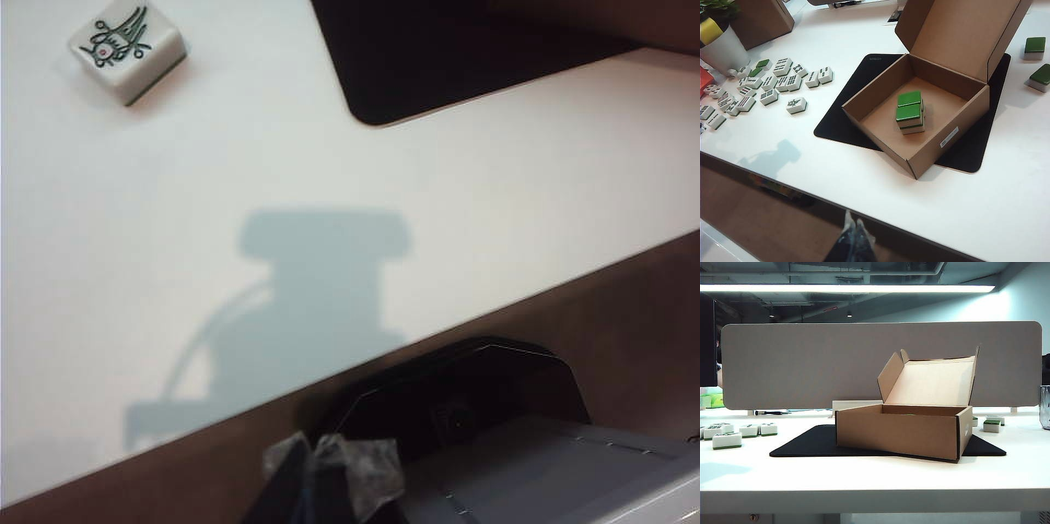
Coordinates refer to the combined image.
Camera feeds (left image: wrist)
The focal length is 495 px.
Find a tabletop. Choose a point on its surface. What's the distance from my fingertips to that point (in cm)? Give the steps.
Where the fingertips would meet: at (310, 462), depth ≈ 9.5 cm
Tabletop: at (329, 163), depth ≈ 27.1 cm
Ahead = object depth − fingertip depth = 27.1 − 9.5 = 17.6 cm
Right of the fingertips ≈ -0.7 cm
Down from the fingertips ≈ -9.3 cm
Total distance = √(ahead² + right² + down²) = √(17.6² + (-0.7)² + (-9.3)²) = 19.9 cm
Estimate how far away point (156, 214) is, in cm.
25.3
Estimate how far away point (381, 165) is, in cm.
27.6
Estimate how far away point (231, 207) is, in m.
0.260
